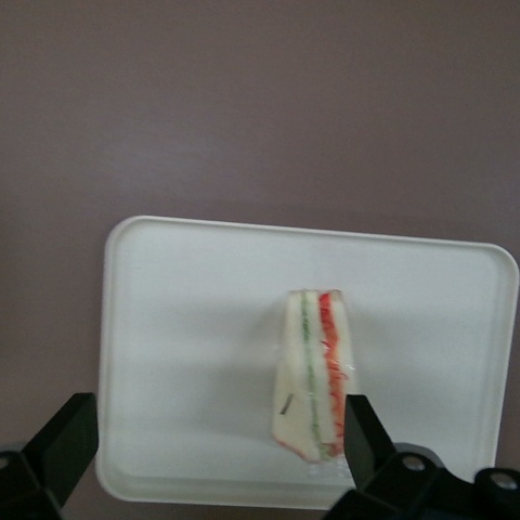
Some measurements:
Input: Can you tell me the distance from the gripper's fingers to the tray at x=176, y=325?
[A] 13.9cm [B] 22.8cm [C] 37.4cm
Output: B
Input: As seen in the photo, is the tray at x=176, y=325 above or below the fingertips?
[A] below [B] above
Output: B
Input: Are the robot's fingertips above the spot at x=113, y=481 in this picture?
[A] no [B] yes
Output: B
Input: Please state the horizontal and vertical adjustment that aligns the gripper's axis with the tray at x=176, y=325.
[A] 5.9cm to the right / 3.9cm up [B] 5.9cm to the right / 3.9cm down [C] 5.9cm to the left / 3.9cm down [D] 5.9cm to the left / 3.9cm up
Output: C
